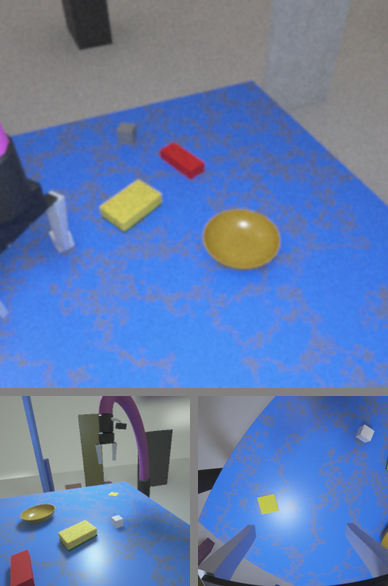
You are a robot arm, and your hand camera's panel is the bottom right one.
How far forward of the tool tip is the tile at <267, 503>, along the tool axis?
Around 202 mm to go.
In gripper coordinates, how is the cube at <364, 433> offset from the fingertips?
To get to the cube at <364, 433>: 159 mm right, 153 mm up and 177 mm forward.
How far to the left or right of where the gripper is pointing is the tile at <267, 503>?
83 mm left to line up with the tile at <267, 503>.
